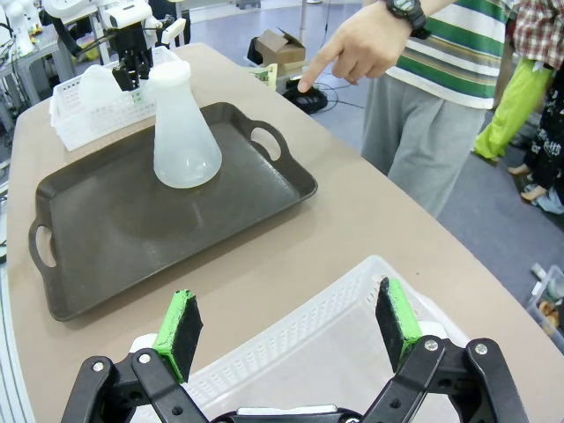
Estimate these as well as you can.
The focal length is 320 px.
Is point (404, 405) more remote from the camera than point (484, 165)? no
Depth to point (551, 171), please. ~158.7 centimeters
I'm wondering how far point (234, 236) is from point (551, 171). ~224.7 centimeters
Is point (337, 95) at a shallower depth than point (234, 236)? no
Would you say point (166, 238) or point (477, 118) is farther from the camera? point (477, 118)
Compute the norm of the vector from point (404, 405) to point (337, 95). ~253.8 centimeters
